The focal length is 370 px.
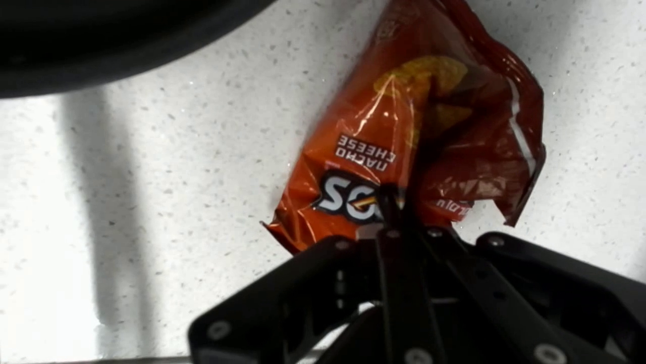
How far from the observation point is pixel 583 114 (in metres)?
0.22

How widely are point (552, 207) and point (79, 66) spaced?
268mm

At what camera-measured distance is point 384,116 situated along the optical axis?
0.15m

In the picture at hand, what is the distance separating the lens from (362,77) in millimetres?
151

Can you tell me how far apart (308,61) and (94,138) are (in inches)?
4.04

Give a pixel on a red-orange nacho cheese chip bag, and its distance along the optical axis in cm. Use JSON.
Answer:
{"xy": [374, 116], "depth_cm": 14.9}

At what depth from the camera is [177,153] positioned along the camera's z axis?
0.576ft

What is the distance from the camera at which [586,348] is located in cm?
7.4

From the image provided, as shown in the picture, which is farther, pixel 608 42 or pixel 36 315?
pixel 608 42

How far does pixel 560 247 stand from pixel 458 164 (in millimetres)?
168

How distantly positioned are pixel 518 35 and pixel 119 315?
261 millimetres

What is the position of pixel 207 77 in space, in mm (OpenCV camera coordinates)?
(-54, -45, 166)

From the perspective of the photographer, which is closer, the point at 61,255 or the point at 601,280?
the point at 601,280

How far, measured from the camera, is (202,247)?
0.20 metres

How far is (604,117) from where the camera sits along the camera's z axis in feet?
0.75

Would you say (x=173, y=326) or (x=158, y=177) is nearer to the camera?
(x=158, y=177)

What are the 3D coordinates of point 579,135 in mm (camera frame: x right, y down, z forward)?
(157, -26, 229)

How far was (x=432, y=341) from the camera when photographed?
72 millimetres
